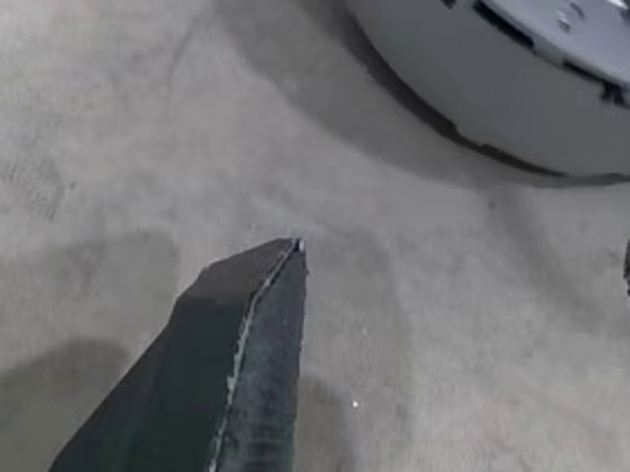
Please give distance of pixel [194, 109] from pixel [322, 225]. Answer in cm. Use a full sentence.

The vector from pixel [194, 109] to pixel [322, 225] has a length of 3.0cm.

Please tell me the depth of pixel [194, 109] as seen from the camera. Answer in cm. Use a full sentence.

Along the camera's viewing axis, pixel [194, 109] is 14.9cm out.

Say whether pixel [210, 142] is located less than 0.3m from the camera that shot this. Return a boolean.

True

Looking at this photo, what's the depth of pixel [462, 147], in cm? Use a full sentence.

From where the picture was taken, pixel [462, 147] is about 16.2cm away.

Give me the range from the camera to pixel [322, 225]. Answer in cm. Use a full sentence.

In camera coordinates, pixel [322, 225] has a depth of 14.3cm.

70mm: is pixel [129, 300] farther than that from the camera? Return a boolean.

True

